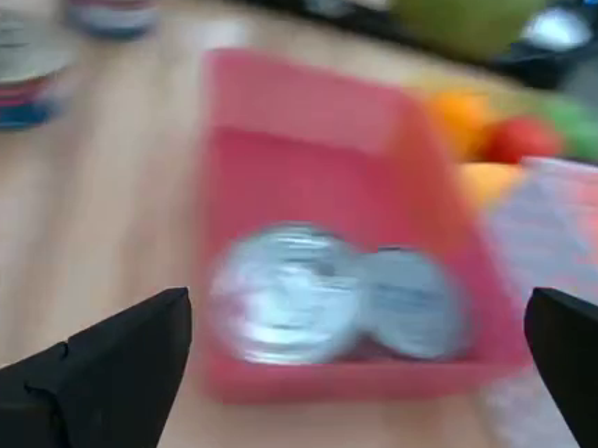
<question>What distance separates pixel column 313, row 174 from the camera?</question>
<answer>Approximately 38.7 cm</answer>
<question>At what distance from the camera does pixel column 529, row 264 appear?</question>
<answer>Approximately 26.7 cm</answer>
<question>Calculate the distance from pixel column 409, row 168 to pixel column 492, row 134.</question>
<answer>Approximately 10.7 cm</answer>
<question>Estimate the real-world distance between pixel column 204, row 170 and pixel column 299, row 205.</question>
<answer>Approximately 7.9 cm</answer>
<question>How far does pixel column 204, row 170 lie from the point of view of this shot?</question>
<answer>Approximately 34.7 cm</answer>
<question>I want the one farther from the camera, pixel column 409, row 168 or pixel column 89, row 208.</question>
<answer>Pixel column 409, row 168</answer>
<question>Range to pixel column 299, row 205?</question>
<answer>Approximately 36.0 cm</answer>
